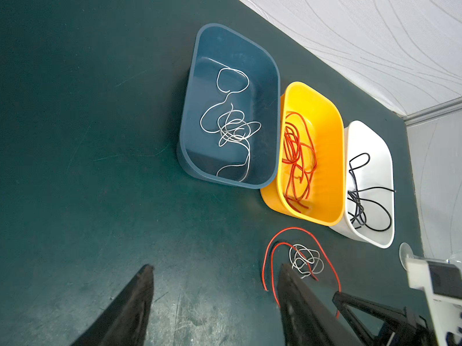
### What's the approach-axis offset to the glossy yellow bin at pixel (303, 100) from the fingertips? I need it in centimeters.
36.0 cm

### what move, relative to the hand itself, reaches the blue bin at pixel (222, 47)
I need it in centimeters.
1.3 cm to the right, then 11.1 cm up, then 33.5 cm forward

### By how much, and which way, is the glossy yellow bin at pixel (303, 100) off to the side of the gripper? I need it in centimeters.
18.5 cm to the right

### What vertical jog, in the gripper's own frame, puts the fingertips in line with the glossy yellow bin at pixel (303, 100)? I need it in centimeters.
2.3 cm up

